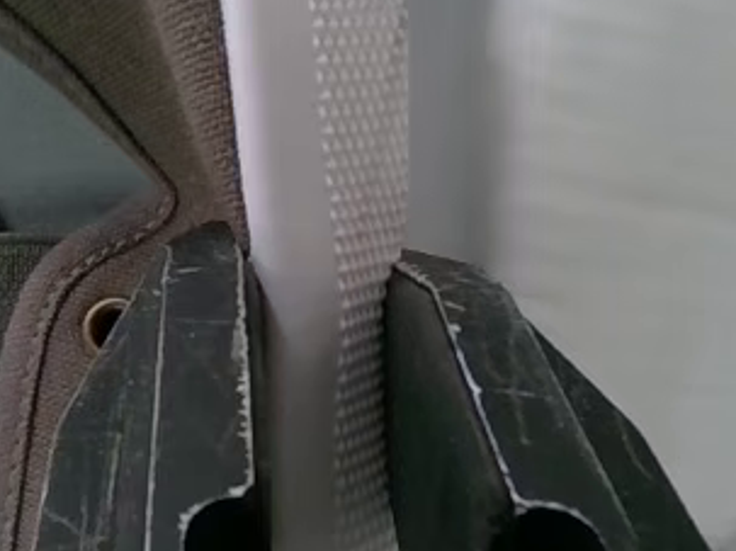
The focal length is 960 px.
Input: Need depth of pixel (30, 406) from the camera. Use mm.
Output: 108 millimetres.
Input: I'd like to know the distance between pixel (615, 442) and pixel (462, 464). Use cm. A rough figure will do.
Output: 1 centimetre.
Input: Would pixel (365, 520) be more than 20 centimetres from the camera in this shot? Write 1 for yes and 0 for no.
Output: 0
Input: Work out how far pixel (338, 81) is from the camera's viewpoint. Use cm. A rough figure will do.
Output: 9 centimetres.
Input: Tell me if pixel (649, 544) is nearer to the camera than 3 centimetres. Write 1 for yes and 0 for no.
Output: 0
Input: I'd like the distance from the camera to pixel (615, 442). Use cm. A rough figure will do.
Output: 7 centimetres.
